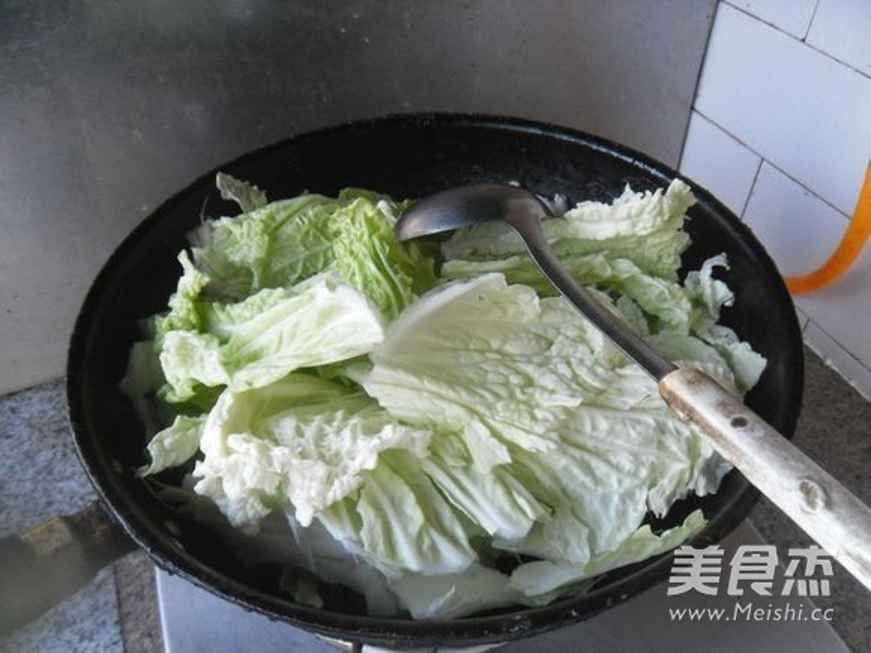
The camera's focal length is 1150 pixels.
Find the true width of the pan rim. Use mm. approximately 320 millimetres
